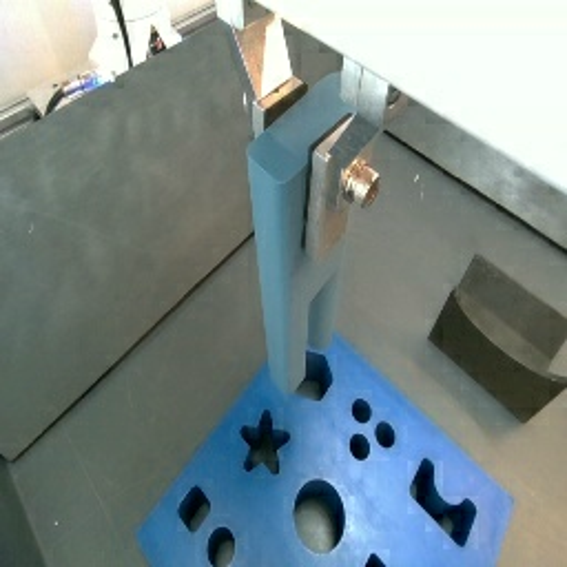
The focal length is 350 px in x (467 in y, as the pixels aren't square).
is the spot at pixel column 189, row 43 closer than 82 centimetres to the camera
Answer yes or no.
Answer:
yes
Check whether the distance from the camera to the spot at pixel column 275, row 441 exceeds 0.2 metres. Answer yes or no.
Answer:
yes
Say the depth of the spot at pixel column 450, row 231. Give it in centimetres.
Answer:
approx. 51.4 centimetres
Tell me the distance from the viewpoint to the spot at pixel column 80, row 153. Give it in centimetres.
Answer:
approx. 37.6 centimetres
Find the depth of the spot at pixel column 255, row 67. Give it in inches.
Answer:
approx. 4.7 inches
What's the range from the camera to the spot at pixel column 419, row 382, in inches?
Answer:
approx. 15.8 inches
